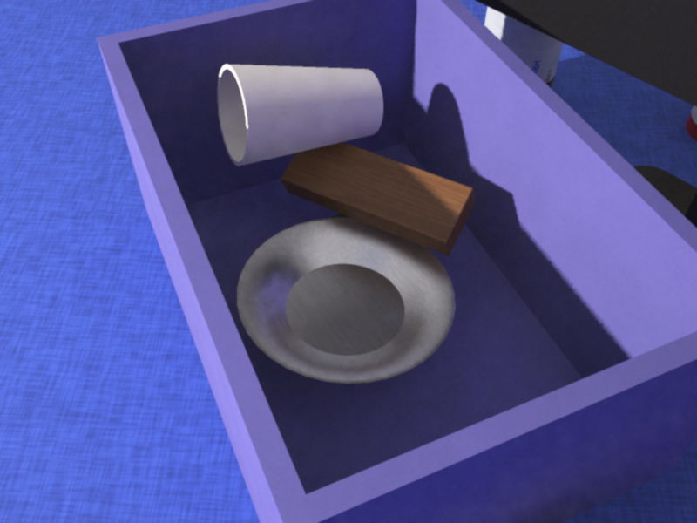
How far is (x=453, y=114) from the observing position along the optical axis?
57.8 cm

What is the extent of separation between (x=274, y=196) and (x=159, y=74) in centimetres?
15.5

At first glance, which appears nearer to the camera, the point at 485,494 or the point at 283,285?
the point at 485,494

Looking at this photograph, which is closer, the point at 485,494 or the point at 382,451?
the point at 485,494

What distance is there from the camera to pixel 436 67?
0.580 meters

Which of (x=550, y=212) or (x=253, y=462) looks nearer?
(x=253, y=462)

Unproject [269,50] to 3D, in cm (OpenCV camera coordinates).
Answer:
(-6.1, -16.3, 55.5)

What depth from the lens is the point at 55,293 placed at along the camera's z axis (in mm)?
570

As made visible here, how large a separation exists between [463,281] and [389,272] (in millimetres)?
77

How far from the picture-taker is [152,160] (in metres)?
0.419

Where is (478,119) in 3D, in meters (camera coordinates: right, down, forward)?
(0.099, -0.107, 0.543)

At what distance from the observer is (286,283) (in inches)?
20.45

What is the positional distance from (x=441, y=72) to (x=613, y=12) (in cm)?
13.4

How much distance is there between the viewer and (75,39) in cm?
80.8

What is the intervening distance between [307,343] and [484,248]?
19.3cm

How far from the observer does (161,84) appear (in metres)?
0.537

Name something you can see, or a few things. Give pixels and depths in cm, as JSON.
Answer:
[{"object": "cup", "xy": [294, 109], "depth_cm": 49.6}, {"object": "block", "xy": [382, 193], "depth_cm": 52.6}]

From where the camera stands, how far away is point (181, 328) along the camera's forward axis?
54.9 centimetres
